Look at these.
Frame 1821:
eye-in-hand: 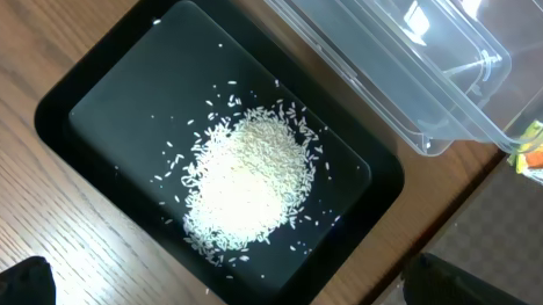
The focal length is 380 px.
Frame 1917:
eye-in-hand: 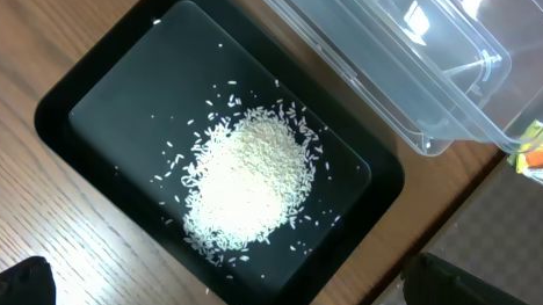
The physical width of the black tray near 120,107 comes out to two hundred two millimetres.
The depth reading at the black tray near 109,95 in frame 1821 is three hundred thirty-nine millimetres.
